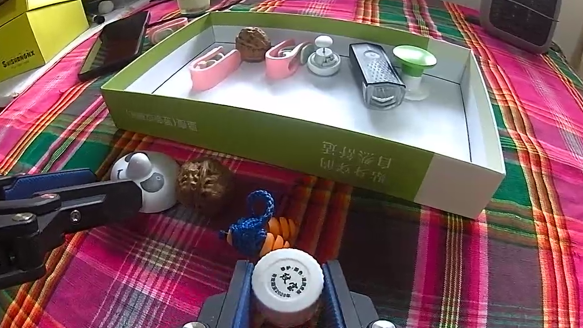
(1) Looking at the picture, what's the actual width of the walnut @ (203, 180)? No need to be exact.
Solution: 3cm
(2) How far does the camera sit from the white cap @ (287, 278)? No need to be exact.
Solution: 11cm
(3) Estimate the camera's range to the blue-orange knitted toy @ (254, 237). No need to be exact.
Solution: 12cm
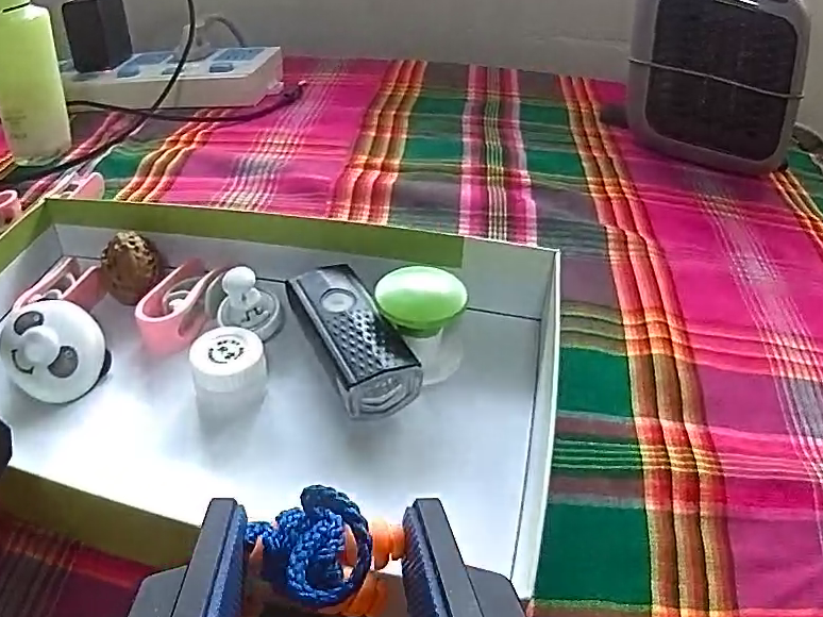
(4) Looking at the picture, what's the actual width of the white cap @ (224, 359)? No need to be exact.
Solution: 3cm
(5) How far does the camera sit from the white cap @ (224, 359)? No need to be exact.
Solution: 23cm
